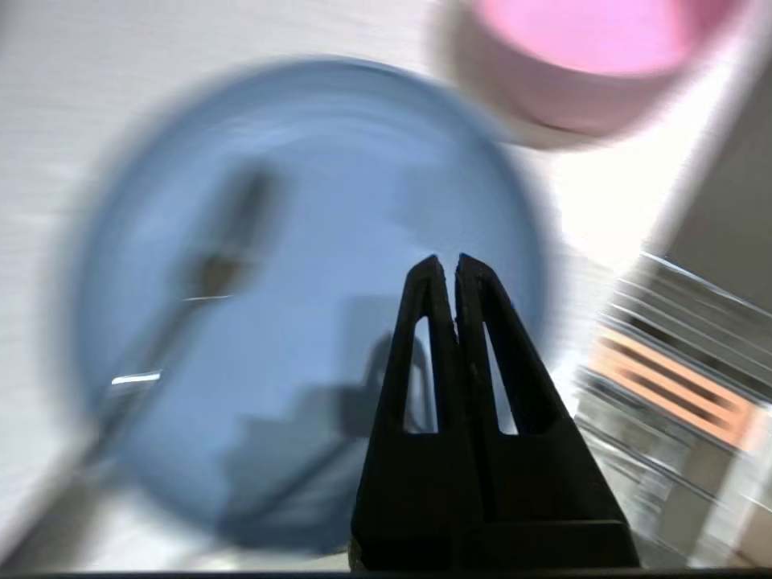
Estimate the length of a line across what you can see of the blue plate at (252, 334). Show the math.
True span ≈ 20.7 cm
Edge pixels: (121, 471), (470, 110)
Span in pixels = √((470 - 121)² + (471 - 110)²) = 502 px
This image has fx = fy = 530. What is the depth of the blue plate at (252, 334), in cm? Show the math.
Distance = focal length × true span / span in pixels = 530 × 20.7 / 502 = 21.9 cm
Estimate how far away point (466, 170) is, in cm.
22.8
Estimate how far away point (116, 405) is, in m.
0.217
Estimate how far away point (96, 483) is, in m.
0.223
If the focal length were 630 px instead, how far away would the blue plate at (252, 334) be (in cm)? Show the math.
Distance = focal length × true span / span in pixels = 630 × 20.7 / 502 = 26.0 cm
